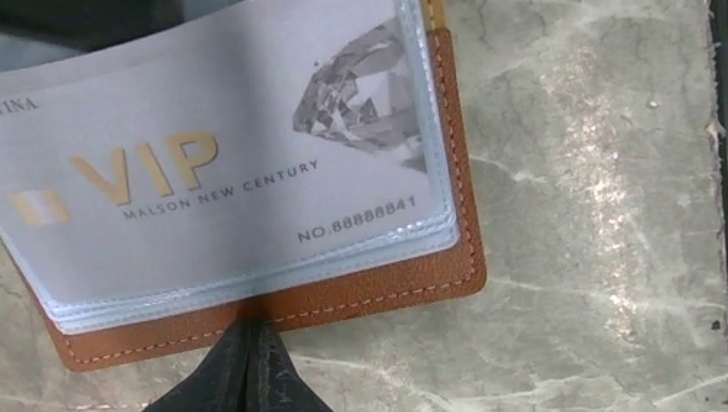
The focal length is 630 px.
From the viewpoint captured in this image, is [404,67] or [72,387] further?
[72,387]

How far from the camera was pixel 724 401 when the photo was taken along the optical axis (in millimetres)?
158

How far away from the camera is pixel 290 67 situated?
0.119 metres

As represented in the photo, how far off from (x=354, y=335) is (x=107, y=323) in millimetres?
58

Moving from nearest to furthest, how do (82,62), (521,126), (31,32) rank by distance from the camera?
(31,32), (82,62), (521,126)

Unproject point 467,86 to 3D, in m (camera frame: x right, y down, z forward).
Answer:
(0.021, -0.024, 0.136)

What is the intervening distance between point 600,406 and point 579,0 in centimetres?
9.3

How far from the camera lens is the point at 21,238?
12.4 centimetres

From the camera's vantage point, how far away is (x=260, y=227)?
0.131 metres

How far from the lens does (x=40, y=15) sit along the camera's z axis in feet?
0.270

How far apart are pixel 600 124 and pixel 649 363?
5.9 cm

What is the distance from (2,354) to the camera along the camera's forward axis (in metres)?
0.149

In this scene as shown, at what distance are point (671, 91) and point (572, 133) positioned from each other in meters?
0.020

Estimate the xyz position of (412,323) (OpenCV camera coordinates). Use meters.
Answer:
(0.011, 0.028, 0.150)

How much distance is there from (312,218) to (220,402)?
50mm

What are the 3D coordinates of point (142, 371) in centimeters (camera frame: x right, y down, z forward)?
(-5.6, 4.2, 15.1)

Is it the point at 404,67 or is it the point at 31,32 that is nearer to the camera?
the point at 31,32

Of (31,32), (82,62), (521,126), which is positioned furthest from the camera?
(521,126)

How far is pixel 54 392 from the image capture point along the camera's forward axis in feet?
0.499

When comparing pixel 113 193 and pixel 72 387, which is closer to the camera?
pixel 113 193

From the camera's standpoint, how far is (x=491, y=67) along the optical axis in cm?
13.5

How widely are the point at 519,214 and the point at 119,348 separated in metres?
0.097

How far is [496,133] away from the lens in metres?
0.139
